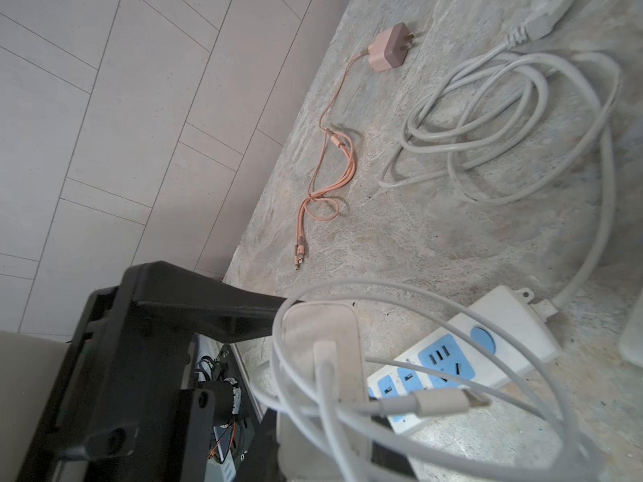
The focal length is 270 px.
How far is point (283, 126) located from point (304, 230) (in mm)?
299

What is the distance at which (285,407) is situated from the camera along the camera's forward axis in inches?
2.88

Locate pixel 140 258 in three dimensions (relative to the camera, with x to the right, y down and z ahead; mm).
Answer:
(-387, 36, 588)

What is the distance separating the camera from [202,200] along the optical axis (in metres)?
0.605

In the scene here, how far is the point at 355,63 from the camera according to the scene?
47.0 centimetres

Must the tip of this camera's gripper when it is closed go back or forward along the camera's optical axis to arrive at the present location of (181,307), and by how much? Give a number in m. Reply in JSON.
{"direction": "forward", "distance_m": 0.020}

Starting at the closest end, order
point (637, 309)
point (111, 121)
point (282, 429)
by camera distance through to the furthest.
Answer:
point (282, 429)
point (637, 309)
point (111, 121)

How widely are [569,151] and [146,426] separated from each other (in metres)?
0.321

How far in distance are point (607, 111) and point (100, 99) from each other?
25.43 inches

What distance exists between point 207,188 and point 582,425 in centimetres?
64.1

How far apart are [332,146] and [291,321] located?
0.405 m

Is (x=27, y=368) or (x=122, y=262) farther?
(x=122, y=262)

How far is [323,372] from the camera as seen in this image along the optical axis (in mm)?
74

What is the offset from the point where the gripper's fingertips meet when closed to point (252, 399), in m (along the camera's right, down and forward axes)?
(-0.109, 0.178, 0.326)

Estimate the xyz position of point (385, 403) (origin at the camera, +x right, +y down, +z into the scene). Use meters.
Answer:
(0.018, 0.043, 0.073)

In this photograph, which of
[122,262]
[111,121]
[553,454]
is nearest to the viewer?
[553,454]

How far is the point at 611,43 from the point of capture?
0.218 metres

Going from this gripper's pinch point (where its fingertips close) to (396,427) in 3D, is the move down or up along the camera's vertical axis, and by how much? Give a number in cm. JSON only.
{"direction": "down", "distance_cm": 9.2}

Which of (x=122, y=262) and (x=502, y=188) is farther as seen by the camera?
(x=122, y=262)

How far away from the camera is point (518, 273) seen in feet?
0.703

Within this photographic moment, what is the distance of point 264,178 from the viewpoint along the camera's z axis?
652mm

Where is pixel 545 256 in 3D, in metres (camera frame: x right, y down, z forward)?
(0.173, 0.012, 0.205)

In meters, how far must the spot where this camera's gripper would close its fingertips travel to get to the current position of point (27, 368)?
0.102

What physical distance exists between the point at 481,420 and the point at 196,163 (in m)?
0.604

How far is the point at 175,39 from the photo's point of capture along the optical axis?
0.493 m

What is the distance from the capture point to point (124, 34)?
0.462m
